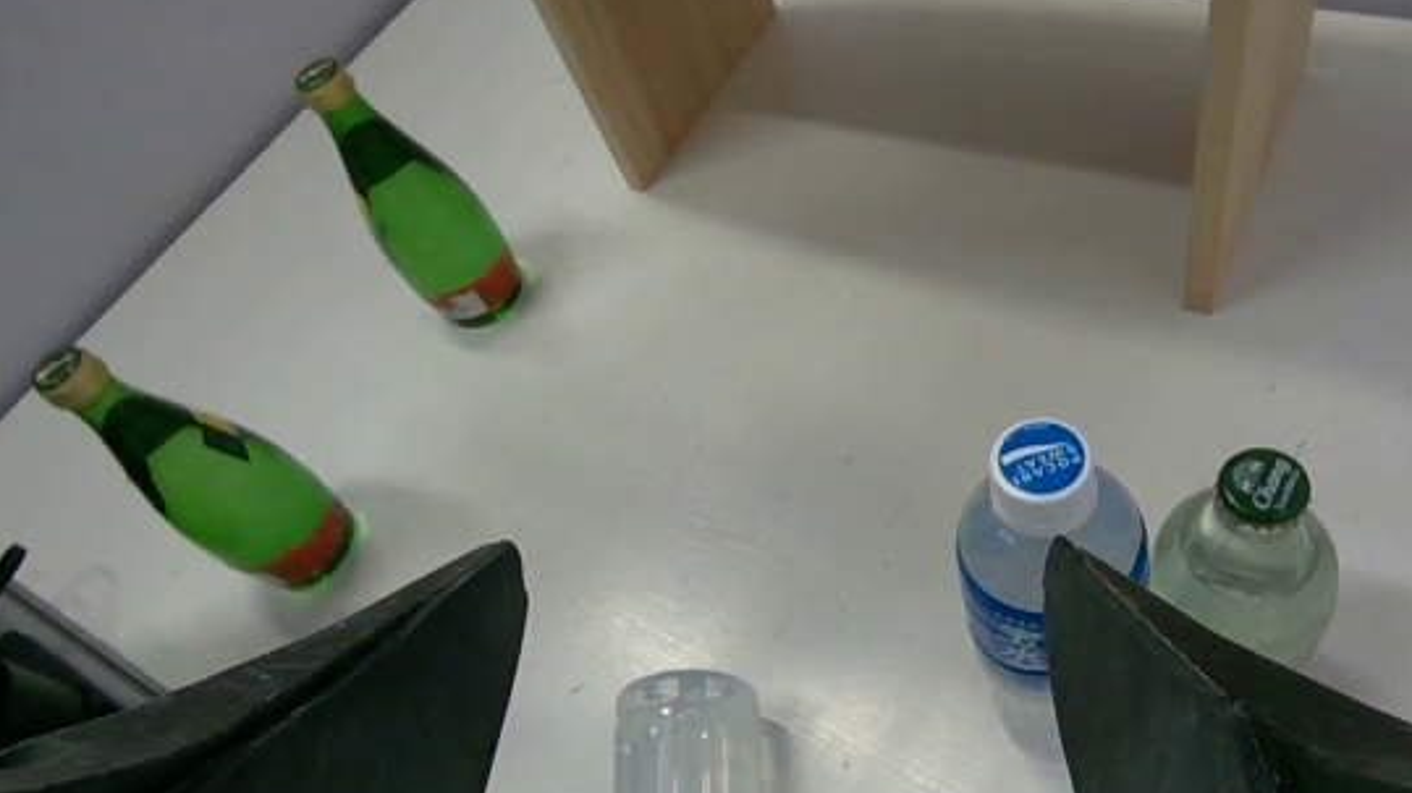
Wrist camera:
**Question:** Give me the longest visible dimension of the green bottle at column 441, row 242. In inches, please. Number only.
**Answer:** 7.3

**Question:** Planning a pinch grasp on the green bottle at column 441, row 242: how wide is it? In inches, please. Number only.
**Answer:** 2.2

**Question:** Estimate the distance from the camera to the green bottle at column 441, row 242. In inches, please. Number only.
**Answer:** 24.5

